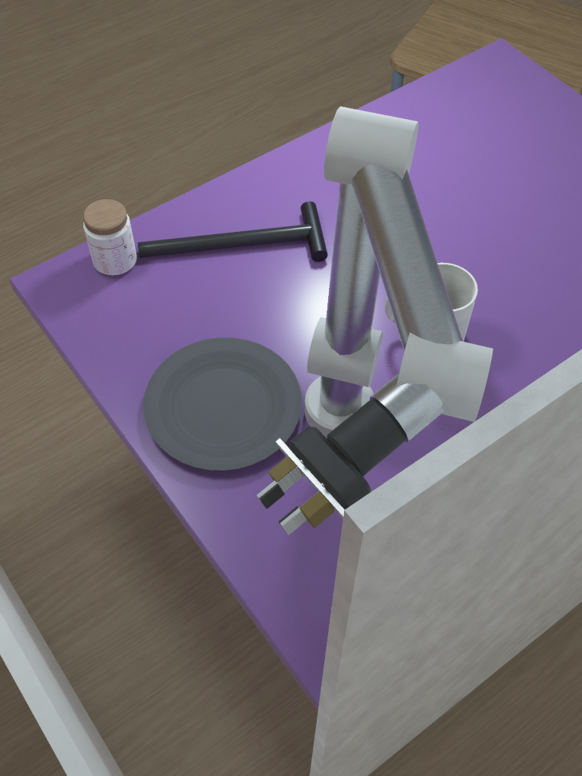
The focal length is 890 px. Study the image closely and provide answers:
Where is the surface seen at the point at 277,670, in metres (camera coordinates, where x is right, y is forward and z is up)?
(-0.026, 1.747, -0.554)

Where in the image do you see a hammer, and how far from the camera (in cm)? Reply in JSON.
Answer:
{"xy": [246, 238], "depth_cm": 142.8}

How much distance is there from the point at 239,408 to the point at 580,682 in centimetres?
96.2

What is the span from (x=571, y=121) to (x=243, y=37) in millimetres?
1554

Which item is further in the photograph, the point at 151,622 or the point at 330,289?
the point at 151,622

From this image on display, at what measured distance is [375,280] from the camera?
1.031 metres

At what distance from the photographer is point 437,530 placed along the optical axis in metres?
0.686

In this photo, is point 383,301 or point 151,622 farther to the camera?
point 151,622

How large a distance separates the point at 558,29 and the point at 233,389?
1421 millimetres

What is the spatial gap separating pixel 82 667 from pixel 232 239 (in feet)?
2.974

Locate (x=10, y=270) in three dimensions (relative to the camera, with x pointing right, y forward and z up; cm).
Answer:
(-73.0, 231.4, 30.4)

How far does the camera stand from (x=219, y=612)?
1.811 metres

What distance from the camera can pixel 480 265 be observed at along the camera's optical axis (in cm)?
142.9

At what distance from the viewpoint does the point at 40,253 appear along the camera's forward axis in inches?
92.47

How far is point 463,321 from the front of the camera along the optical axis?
126.4 centimetres

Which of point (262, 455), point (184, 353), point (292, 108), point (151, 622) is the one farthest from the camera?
point (292, 108)

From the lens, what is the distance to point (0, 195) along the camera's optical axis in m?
2.466

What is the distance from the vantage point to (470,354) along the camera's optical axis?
0.848m
